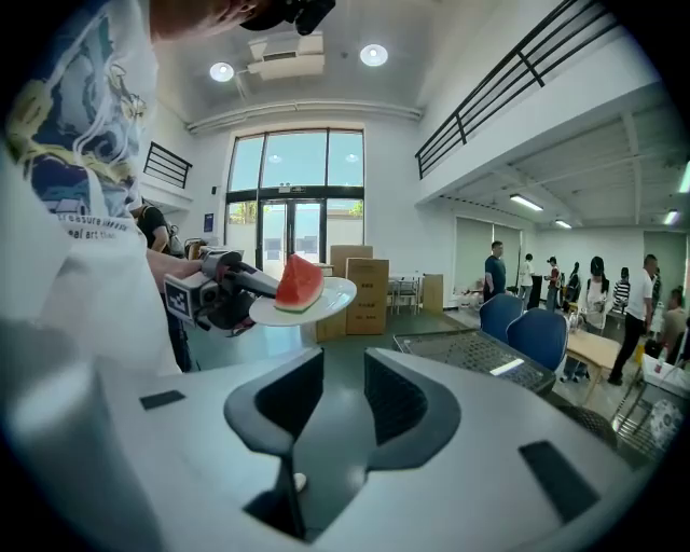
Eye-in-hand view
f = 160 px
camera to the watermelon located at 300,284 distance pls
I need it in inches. That's 8.1 inches.
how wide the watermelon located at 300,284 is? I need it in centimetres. Looks like 5.5 centimetres.
